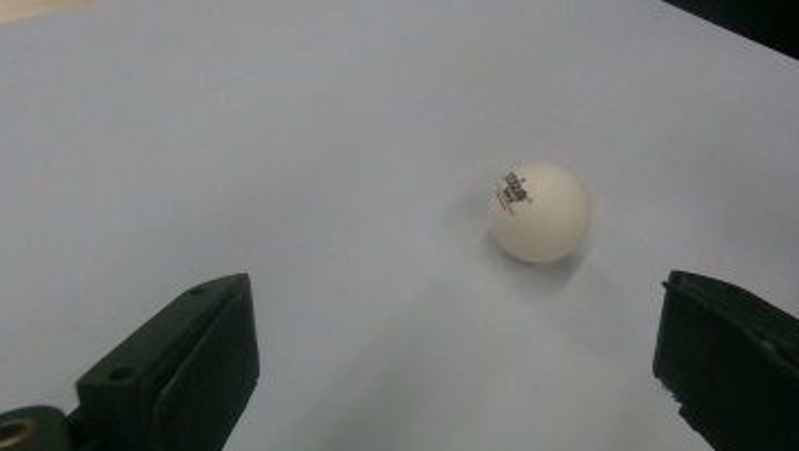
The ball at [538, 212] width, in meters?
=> 0.037
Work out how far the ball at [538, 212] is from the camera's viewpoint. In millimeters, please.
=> 176
